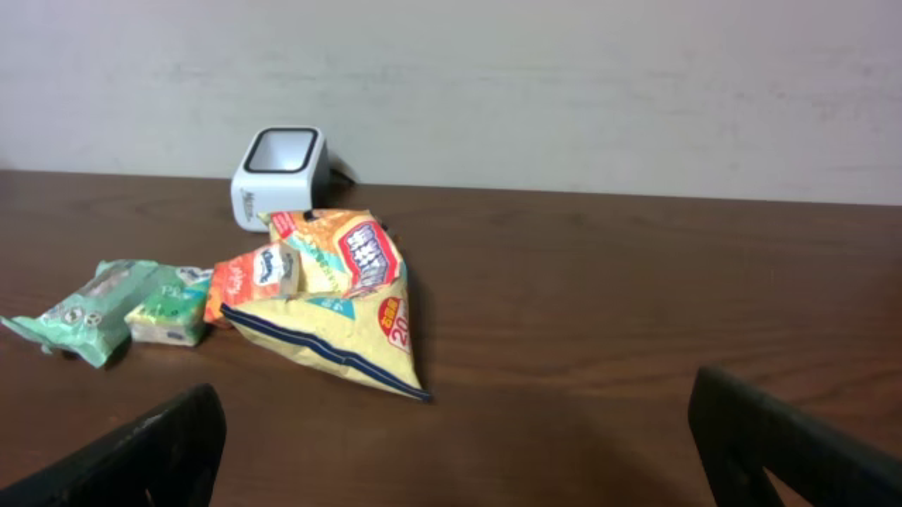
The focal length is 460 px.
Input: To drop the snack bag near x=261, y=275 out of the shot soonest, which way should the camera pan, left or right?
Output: right
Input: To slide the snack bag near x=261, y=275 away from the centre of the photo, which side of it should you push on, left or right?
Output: right
